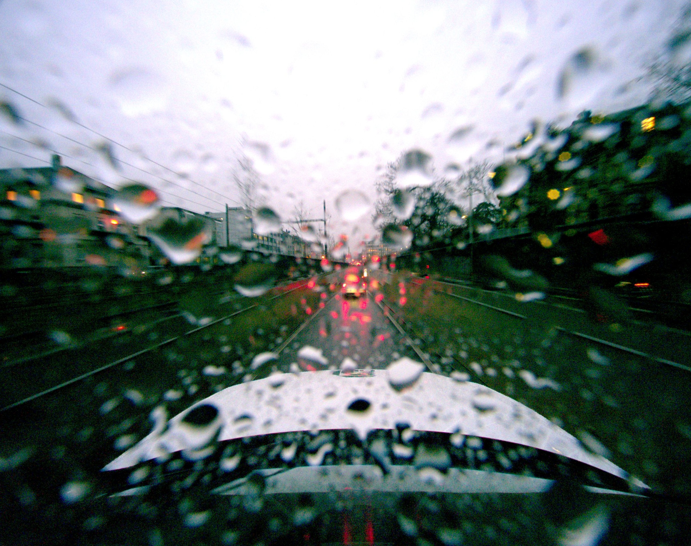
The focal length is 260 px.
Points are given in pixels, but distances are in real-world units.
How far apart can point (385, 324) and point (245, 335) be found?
12.9 feet

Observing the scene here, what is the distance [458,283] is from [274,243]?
1266 inches

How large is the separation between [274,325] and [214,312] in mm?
3273

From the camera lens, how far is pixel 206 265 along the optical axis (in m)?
4.42

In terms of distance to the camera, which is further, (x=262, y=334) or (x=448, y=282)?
(x=448, y=282)

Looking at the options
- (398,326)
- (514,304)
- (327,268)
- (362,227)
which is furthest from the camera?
(362,227)

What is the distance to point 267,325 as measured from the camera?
264 inches

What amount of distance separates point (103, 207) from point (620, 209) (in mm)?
73516

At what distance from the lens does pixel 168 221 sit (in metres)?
53.2

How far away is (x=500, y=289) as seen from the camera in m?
4.81

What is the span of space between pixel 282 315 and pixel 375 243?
171ft

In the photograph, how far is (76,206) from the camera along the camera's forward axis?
34346 millimetres

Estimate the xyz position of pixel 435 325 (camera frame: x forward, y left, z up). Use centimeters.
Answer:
(713, -235, -148)

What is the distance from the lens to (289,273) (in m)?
10.1

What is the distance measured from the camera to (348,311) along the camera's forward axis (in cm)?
1719

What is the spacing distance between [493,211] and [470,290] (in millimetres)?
36502

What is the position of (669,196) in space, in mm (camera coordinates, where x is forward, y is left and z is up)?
(20234, -24959, 5791)

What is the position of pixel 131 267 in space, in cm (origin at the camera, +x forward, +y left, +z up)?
(297, 252, 5)

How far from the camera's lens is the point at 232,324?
4858 millimetres

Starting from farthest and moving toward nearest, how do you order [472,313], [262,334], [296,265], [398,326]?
[296,265]
[398,326]
[262,334]
[472,313]

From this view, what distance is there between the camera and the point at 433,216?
4506 cm

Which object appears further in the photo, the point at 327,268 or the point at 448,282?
the point at 327,268

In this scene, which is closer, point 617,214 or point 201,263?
point 201,263
